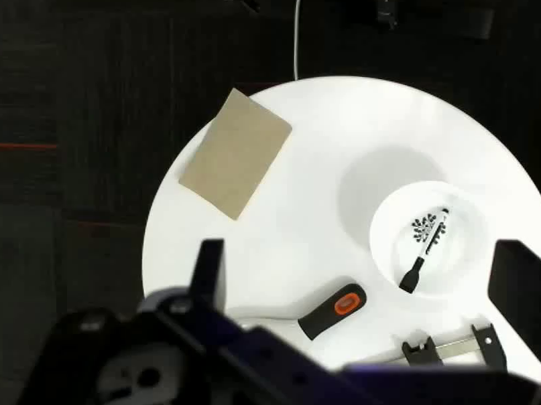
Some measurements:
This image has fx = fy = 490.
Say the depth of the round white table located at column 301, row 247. ~28.0 inches
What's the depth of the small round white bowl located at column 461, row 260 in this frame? ~25.8 inches
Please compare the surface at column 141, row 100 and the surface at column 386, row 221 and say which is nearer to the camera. The surface at column 386, row 221
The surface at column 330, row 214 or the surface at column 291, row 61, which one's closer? The surface at column 330, row 214
